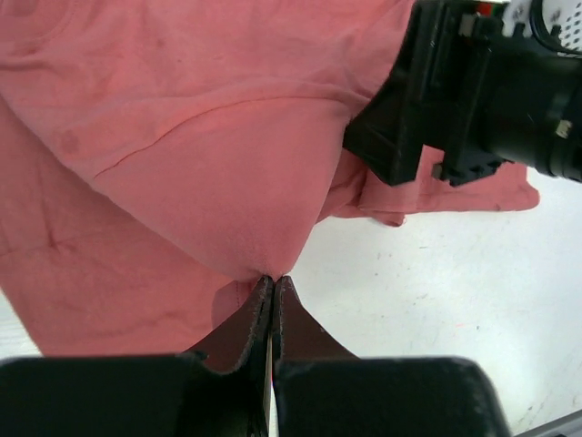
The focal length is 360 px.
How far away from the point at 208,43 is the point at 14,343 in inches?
11.20

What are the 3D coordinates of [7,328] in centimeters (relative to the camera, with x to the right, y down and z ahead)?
(-21.7, 8.0, 26.3)

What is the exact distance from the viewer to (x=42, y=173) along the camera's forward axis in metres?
0.27

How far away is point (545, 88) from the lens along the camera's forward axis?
0.553ft

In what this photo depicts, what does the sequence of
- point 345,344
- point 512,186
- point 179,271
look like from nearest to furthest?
1. point 179,271
2. point 345,344
3. point 512,186

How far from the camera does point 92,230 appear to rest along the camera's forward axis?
0.28 m

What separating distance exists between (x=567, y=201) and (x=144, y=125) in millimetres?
585

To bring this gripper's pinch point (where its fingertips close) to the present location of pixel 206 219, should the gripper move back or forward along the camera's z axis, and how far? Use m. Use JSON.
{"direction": "forward", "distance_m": 0.093}

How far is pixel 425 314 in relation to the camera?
42.1 centimetres

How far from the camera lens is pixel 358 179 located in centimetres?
36.3

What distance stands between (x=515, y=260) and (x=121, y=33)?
1.723 ft

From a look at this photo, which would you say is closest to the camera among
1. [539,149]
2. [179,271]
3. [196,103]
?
[539,149]

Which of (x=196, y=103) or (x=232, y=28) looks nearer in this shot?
(x=196, y=103)

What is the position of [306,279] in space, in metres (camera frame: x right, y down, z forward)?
(0.009, 0.059, 0.358)

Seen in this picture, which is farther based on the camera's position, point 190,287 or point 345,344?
point 345,344

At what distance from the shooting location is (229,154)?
0.26 meters

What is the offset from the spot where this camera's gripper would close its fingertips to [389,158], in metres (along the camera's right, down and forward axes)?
(0.070, -0.066, 0.086)

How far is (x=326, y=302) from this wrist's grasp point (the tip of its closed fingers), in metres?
0.23

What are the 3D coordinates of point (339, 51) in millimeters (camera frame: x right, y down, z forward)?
(41, -163, 338)

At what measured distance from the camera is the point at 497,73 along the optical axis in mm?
183

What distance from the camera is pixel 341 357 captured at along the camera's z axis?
0.244ft

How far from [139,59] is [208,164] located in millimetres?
113

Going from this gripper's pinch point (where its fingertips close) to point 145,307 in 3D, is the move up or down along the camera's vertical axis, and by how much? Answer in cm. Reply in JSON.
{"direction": "down", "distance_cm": 4.8}

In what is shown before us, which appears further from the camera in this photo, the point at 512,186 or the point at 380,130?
the point at 512,186

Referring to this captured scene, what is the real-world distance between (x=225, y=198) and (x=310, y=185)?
62mm

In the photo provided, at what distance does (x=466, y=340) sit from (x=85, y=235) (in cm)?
44.3

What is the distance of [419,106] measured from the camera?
0.648ft
